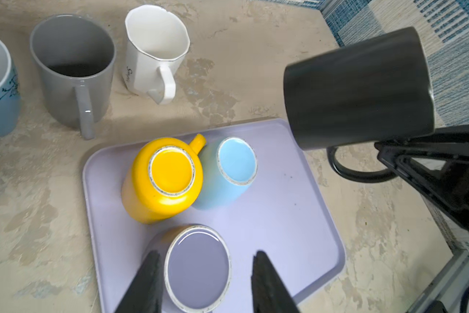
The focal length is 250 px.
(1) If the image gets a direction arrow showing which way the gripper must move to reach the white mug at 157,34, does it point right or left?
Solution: left
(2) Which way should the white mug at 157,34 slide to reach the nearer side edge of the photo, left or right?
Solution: left
